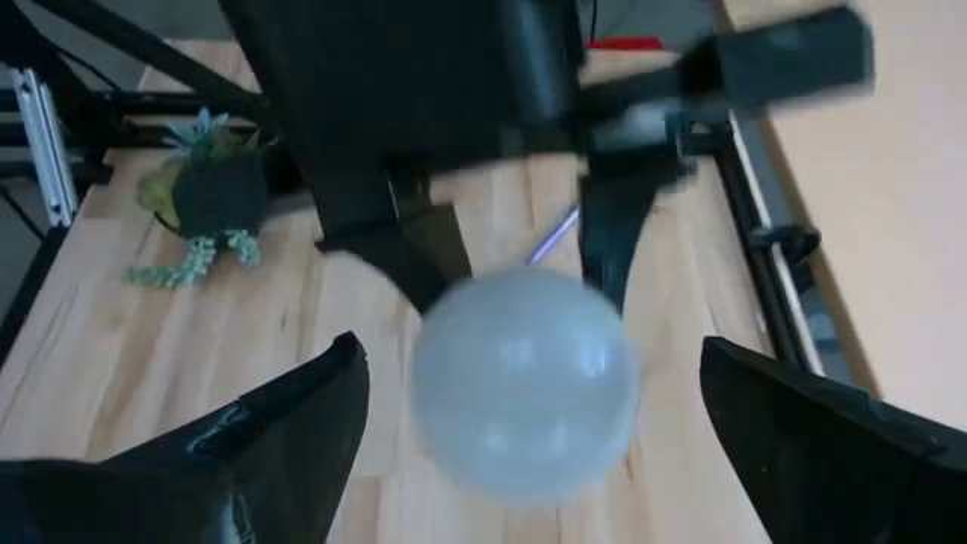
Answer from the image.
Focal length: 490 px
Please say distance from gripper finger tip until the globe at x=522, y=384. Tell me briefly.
The Euclidean distance from the gripper fingertips to the globe at x=522, y=384 is 0.7 centimetres.
